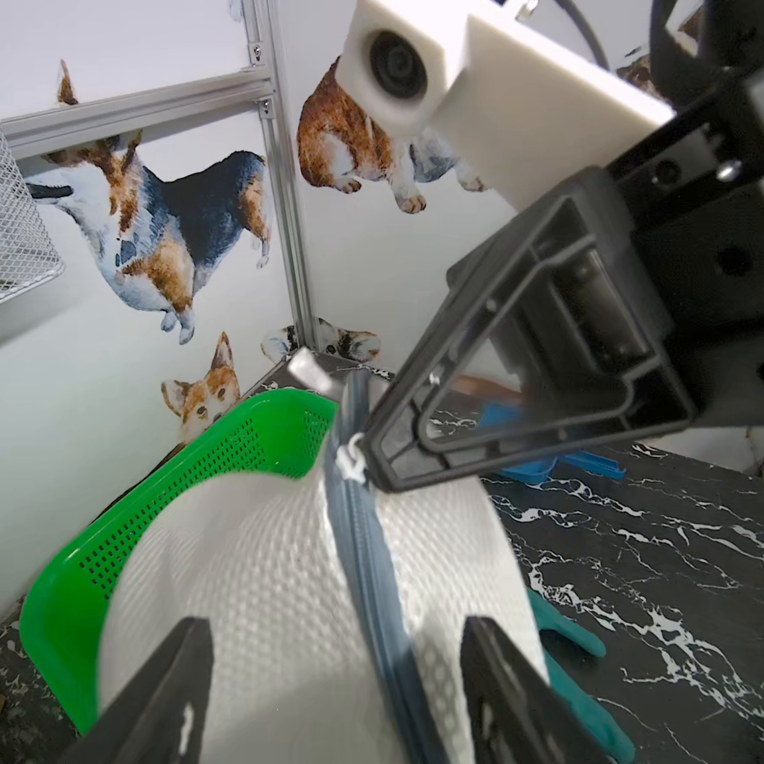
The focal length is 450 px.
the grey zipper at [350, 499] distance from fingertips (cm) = 3
